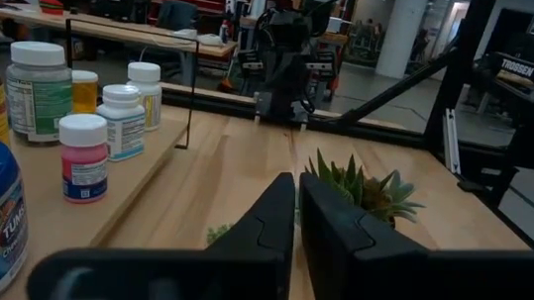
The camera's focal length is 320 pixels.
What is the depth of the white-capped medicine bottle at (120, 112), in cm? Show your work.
Real size ~ 8.8 cm
Edges: (114, 85), (131, 156)
Apparent size = sqrt((131 - 114)**2 + (156 - 85)**2) = 73 px
Distance from the camera = focal length * real size / apparent size = 320 * 8.8 / 73 = 38.6 cm
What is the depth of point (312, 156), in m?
0.611
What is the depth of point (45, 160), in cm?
34.9
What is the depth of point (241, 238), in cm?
6.3
